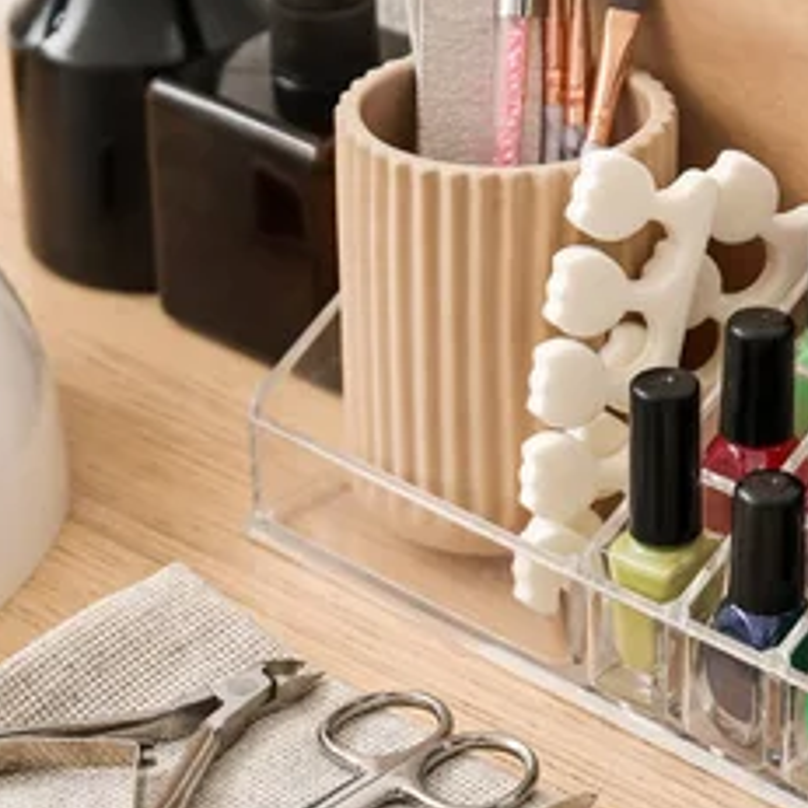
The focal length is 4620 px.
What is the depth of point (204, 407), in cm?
130.2
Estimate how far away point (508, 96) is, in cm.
115.9
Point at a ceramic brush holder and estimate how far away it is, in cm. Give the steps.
Location: (452, 292)
Edges: (410, 61), (421, 533)
Apparent size = √((421 - 410)² + (533 - 61)²) = 472 px
Real size ≈ 11.9 cm
Distance from the camera = focal length · real size / apparent size = 4620 · 11.9 / 472 = 116.5 cm
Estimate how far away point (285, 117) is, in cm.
126.0
